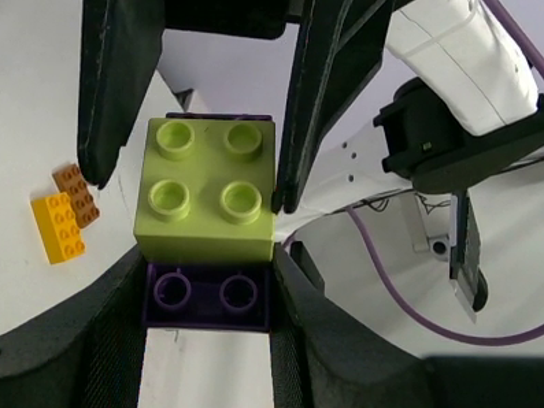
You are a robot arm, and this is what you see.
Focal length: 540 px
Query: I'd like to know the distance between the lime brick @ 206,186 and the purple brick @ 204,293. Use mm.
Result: 28
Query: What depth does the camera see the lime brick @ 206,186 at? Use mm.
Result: 118
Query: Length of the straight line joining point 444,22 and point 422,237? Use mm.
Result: 778
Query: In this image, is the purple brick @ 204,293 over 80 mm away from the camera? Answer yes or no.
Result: yes
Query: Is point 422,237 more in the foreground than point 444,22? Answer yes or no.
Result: no
